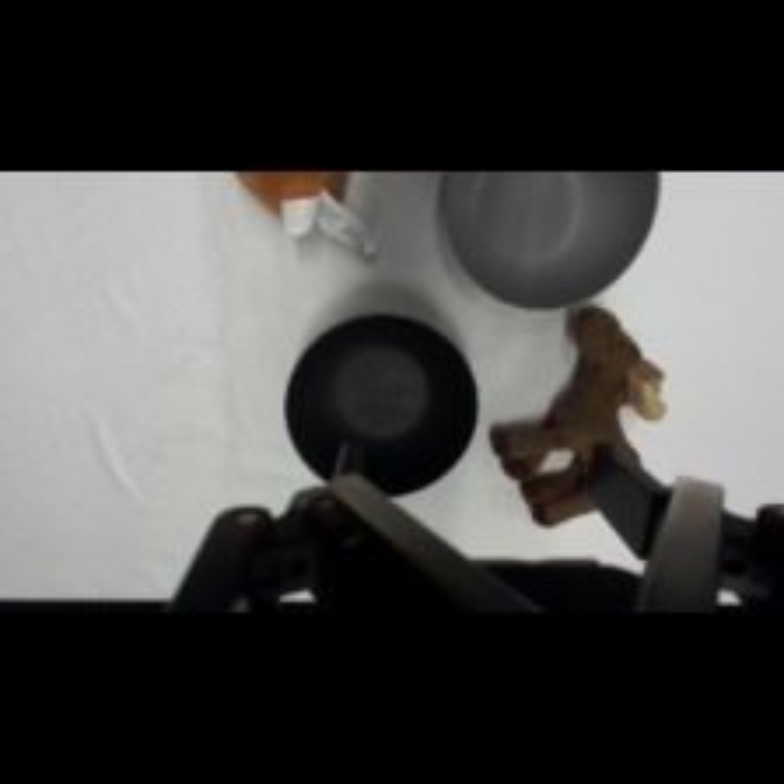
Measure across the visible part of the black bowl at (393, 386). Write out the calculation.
True span ≈ 17.5 cm
Edge pixels: (293, 383), (474, 424)
Apparent span = √((474 − 293)² + (424 − 383)²) = 186 px
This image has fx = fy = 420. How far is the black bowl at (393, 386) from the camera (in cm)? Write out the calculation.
Distance from the camera = focal length × true span ÷ apparent span = 420 × 17.5 ÷ 186 = 39.5 cm
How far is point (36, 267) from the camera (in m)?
0.397
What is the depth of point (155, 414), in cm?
44.1
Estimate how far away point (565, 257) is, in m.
0.409
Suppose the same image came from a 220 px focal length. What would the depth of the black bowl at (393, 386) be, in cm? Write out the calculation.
Distance from the camera = focal length × true span ÷ apparent span = 220 × 17.5 ÷ 186 = 20.7 cm
